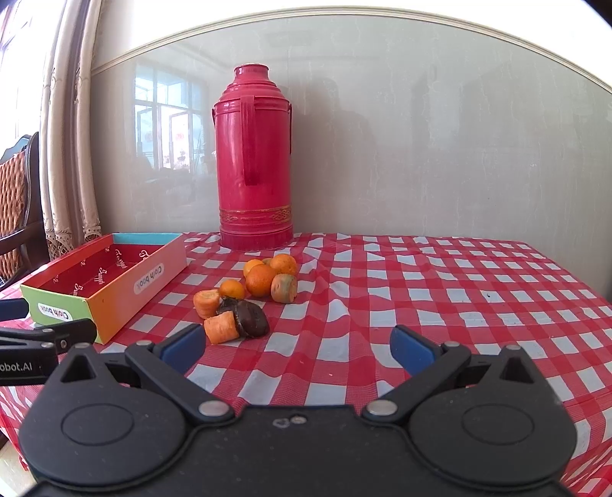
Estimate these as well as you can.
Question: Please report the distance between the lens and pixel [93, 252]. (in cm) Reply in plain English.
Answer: Pixel [93, 252] appears at a camera distance of 40.8 cm.

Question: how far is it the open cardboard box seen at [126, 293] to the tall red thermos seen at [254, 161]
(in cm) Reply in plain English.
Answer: The straight-line distance between the open cardboard box seen at [126, 293] and the tall red thermos seen at [254, 161] is 29.4 cm.

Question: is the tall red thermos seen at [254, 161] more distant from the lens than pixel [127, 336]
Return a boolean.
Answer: True

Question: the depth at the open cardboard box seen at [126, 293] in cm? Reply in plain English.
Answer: The open cardboard box seen at [126, 293] sits 29.5 cm from the camera.

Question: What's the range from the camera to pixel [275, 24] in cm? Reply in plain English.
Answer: Pixel [275, 24] sits 50.9 cm from the camera.

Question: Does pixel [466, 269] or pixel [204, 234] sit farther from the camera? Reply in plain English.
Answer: In this photo, of pixel [466, 269] and pixel [204, 234], the more distant one is pixel [204, 234].

